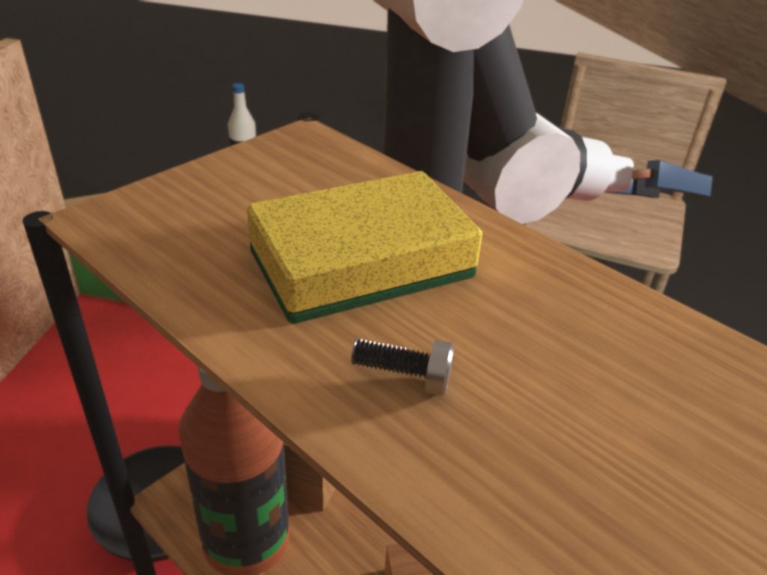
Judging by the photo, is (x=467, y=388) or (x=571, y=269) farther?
(x=571, y=269)

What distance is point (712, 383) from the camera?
0.314 meters

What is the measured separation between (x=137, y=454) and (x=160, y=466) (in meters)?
0.033

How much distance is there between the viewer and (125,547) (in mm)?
805

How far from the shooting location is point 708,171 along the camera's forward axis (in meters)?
3.347

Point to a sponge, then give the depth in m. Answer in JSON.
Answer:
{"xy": [361, 244], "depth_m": 0.335}

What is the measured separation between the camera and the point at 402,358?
29.5cm

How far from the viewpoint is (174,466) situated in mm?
882

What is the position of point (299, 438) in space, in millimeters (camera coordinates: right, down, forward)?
(-33, 60, 279)

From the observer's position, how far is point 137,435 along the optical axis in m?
0.945

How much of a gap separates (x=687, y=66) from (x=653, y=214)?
8.872 feet

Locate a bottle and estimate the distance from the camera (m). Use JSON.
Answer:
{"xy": [234, 482], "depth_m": 0.441}

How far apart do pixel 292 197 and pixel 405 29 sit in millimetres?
229

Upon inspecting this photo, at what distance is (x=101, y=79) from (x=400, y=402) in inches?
158.98

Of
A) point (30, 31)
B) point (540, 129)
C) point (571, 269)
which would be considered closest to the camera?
point (571, 269)

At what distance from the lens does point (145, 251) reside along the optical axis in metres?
0.370

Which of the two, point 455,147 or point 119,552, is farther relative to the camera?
point 119,552

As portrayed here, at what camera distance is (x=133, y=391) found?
1005 mm

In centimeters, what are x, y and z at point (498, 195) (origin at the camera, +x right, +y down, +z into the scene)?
(10.6, -8.4, 64.9)
